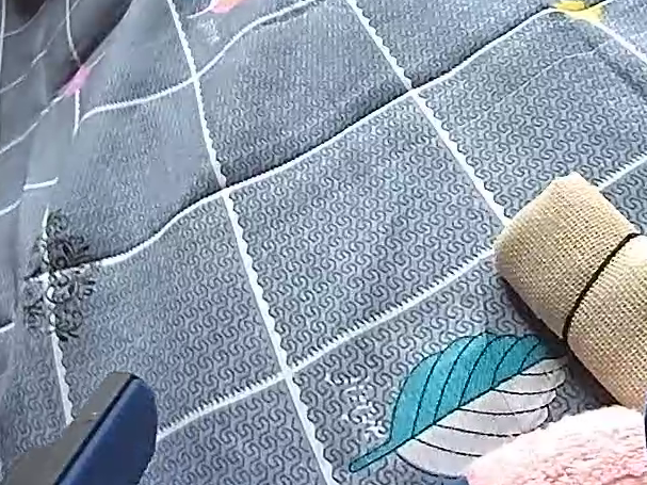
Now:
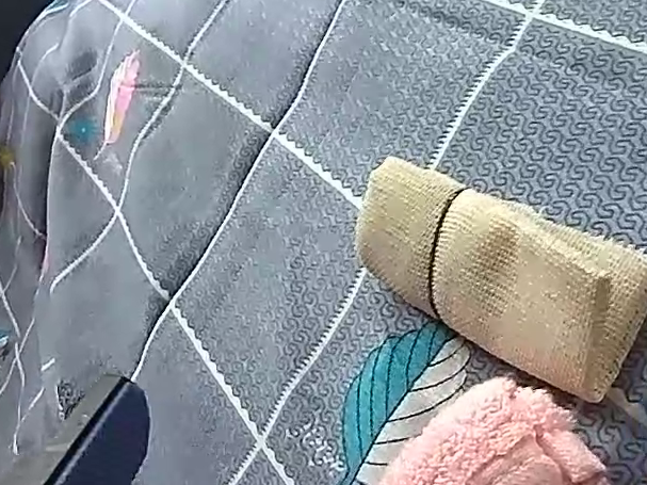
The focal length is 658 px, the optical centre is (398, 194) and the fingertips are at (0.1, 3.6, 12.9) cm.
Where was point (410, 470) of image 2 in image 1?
[533, 461]
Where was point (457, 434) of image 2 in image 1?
[595, 443]
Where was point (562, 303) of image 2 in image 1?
out of view
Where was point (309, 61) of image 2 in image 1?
[477, 48]
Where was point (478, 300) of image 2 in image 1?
[625, 333]
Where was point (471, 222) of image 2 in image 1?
[645, 267]
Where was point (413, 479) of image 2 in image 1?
[534, 470]
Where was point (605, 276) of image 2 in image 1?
out of view
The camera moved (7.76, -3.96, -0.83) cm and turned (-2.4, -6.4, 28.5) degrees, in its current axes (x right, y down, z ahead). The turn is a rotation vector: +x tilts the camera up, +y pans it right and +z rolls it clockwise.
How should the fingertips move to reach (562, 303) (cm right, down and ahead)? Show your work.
Same point in image 1: out of view, so can't triangulate
Depth ≈ 16.5 cm
Right of the camera = (x − centre x) × depth / focal length = (562 − 398) × 16.5 / 658 = 4.1 cm
Down from the camera = (y − centre y) × depth / focal length = (303 − 194) × 16.5 / 658 = 2.7 cm
From the fingertips = (right, down, depth) − fingertips = (4.1, 2.7, 16.5) − (0.1, 3.6, 12.9) = (4.0, -0.9, 3.6) cm
Between the fingers? no
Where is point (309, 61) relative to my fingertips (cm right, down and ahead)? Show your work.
Same point in image 1: (477, 48)
Lens distortion: small
With the camera's turn undone = (477, 48) rotated by (2.4, 6.4, -28.5) degrees = (462, -21)
Parallax in x = 462 − 309 = 153 px
Pixels from centre = 462 − 398 = 64 px
Depth = (focal length × move right − pixels from centre × move ahead) / parallax = (658 × 7.76 − 64 × (-0.83)) / 153 = (5106.08 − (-53.12)) / 153 = 5159.2 / 153 = 33.7 cm
Right of the camera ≈ -4.7 cm
Down from the camera ≈ -7.0 cm
From the fingertips = (right, down, depth) − fingertips = (-4.7, -7.0, 33.7) − (0.1, 3.6, 12.9) = (-4.8, -10.6, 20.8) cm
Between the fingers? no
